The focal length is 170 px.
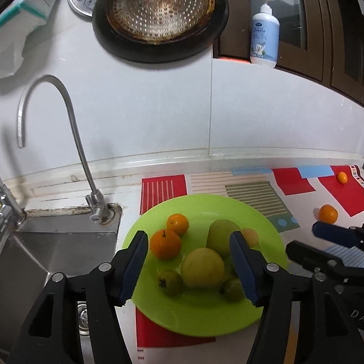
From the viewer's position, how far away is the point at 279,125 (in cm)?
33.2

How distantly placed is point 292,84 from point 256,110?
11.4 cm

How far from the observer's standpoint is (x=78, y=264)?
223 mm

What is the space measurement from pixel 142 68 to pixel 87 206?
0.927 feet

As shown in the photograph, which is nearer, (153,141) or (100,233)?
(100,233)

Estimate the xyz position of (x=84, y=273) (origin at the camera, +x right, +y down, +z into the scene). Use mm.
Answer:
(-158, 141, 212)

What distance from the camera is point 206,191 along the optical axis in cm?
32.6

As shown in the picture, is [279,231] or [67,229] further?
[67,229]

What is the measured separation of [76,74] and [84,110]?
77 millimetres

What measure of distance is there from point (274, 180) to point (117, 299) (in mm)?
375

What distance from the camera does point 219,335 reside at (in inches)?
4.92

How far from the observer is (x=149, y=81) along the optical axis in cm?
26.1

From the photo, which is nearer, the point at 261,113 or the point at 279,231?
the point at 279,231

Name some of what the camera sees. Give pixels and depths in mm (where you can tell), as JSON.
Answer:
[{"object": "green plate", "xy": [246, 207], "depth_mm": 263}, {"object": "steel sink", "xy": [36, 252]}, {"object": "bottle", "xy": [265, 33]}, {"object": "round strainer", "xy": [160, 22]}, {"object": "curved tap", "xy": [81, 156], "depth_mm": 225}]

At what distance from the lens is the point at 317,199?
0.295 metres

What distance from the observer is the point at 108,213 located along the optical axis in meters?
0.298

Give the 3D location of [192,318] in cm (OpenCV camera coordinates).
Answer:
(1.0, 14.1, 13.6)

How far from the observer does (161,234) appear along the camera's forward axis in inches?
7.95
